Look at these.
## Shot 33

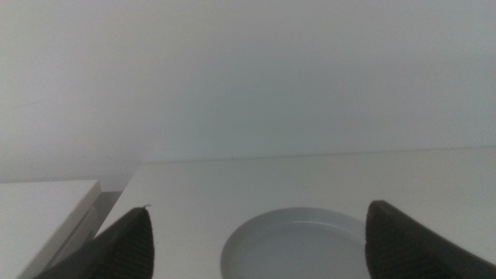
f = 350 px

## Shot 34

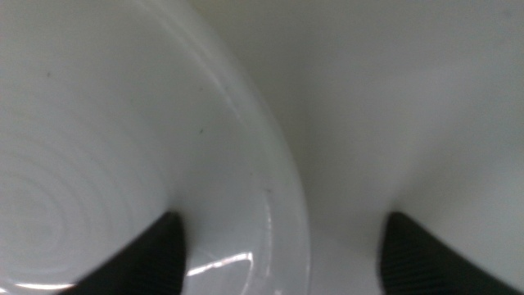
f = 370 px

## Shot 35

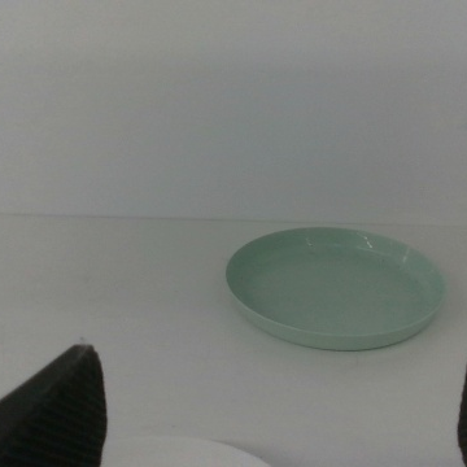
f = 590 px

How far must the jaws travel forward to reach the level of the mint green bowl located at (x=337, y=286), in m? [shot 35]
0.366 metres ahead.
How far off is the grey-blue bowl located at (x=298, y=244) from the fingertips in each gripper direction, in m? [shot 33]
Travel 0.057 metres to the right, 0.195 metres down and 0.248 metres forward.
